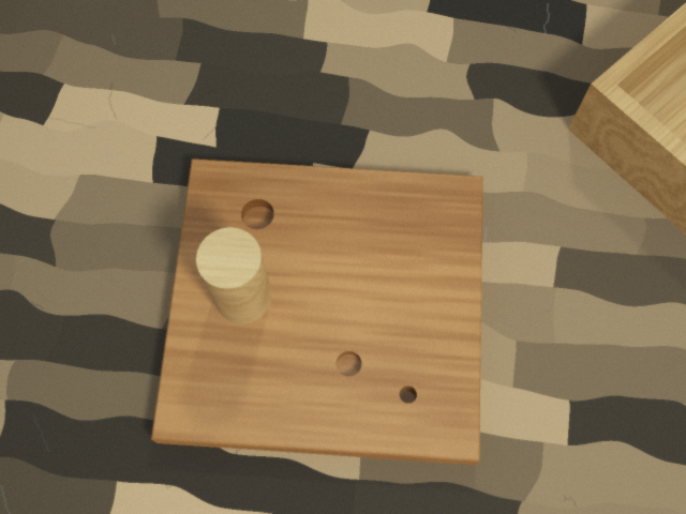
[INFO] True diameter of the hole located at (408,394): 0.5 cm
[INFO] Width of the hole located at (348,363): 0.8 cm
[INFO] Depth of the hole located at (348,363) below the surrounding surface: 0.4 cm
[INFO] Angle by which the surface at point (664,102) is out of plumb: 90°
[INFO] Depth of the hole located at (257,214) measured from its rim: 0.6 cm
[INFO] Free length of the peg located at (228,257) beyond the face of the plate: 3.6 cm
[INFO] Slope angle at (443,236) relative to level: 0°
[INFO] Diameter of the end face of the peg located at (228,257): 1.8 cm
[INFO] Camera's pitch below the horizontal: 70°
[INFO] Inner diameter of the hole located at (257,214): 1.1 cm
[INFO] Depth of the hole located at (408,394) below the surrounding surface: 0.8 cm
